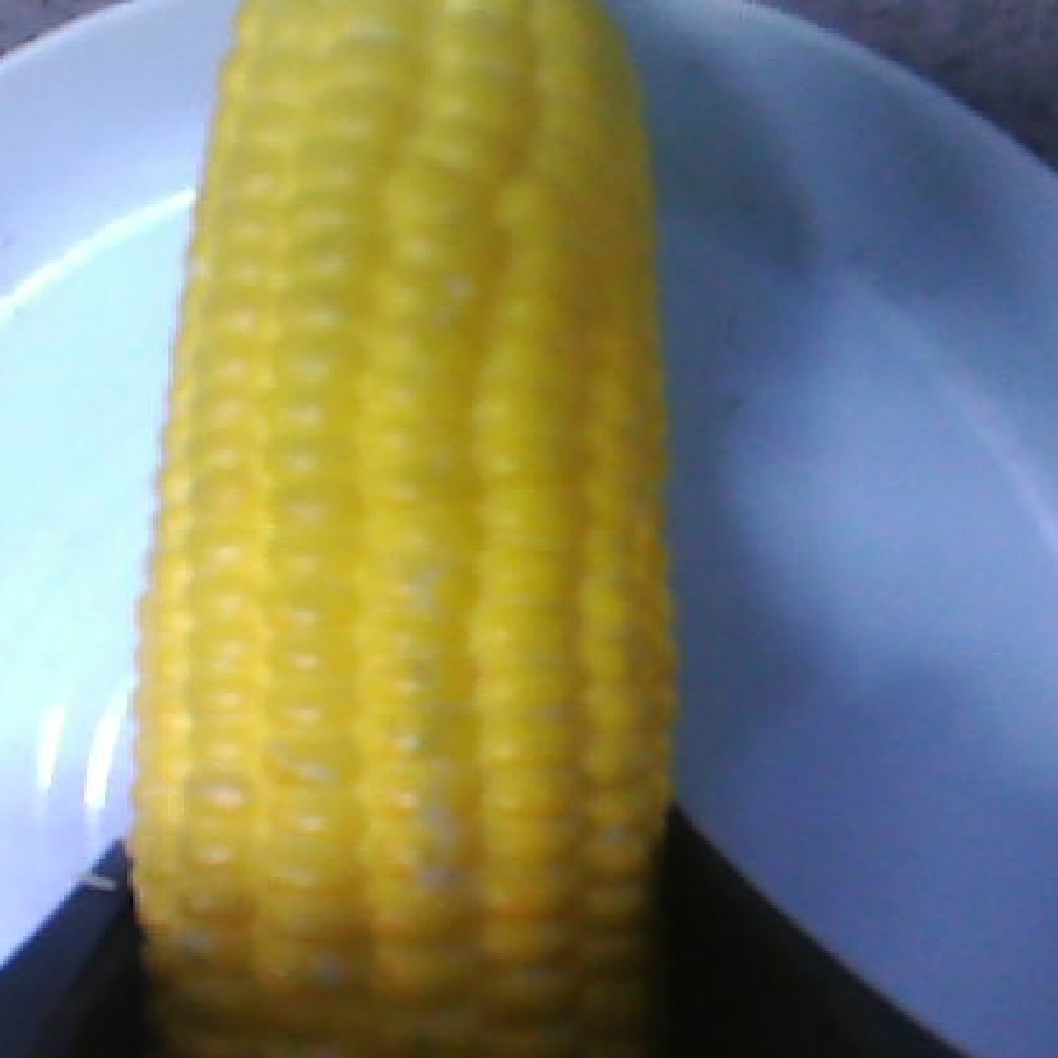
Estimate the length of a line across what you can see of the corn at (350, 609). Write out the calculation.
True size ~ 4.2 cm
Edge pixels: (143, 604), (668, 619)
Size in pixels = sqrt((668 - 143)**2 + (619 - 604)**2) = 525 px
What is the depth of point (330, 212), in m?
0.096
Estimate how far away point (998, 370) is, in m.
0.125
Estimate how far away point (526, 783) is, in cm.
9.0
